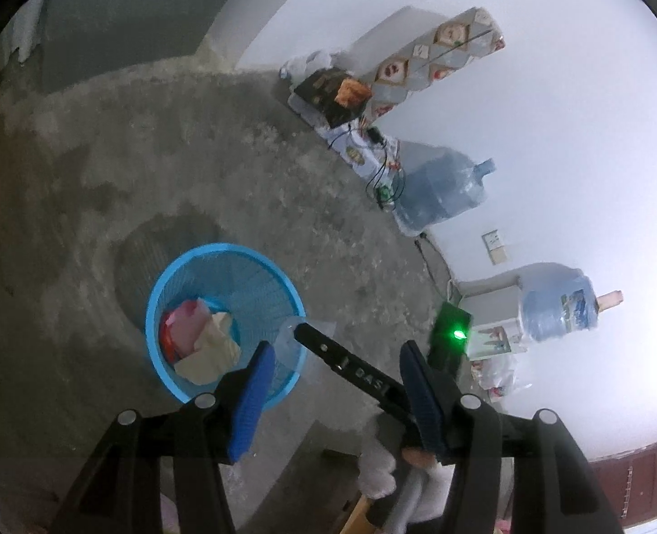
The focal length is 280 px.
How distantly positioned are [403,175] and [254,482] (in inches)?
47.89

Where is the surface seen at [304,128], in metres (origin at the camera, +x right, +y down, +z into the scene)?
(-0.089, -0.512, 0.943)

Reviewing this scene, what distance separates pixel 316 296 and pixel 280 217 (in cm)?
23.9

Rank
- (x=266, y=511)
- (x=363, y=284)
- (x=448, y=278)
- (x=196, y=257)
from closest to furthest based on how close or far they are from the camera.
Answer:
1. (x=196, y=257)
2. (x=266, y=511)
3. (x=363, y=284)
4. (x=448, y=278)

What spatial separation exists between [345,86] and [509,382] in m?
1.728

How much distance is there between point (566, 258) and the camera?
3.274 feet

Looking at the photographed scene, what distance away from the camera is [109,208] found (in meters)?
0.443

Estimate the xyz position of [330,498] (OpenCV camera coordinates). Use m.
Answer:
(0.002, 0.634, 0.572)

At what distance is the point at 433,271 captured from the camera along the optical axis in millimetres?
1302

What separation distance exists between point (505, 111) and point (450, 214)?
540mm

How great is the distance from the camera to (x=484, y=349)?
1255 millimetres

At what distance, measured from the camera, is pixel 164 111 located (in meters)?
0.577

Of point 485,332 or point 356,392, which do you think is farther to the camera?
point 485,332

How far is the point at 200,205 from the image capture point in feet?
1.969

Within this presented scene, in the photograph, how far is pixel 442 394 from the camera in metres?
0.080

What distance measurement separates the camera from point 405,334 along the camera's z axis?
3.259 feet

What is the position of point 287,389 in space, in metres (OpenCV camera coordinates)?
(-0.063, 0.186, 0.394)

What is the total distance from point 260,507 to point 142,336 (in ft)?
1.531

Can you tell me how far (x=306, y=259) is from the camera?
0.773m

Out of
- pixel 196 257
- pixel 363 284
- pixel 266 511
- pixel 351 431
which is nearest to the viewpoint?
pixel 196 257

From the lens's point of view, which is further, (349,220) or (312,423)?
(349,220)

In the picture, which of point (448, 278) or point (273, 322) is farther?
point (448, 278)

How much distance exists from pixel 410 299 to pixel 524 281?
684mm
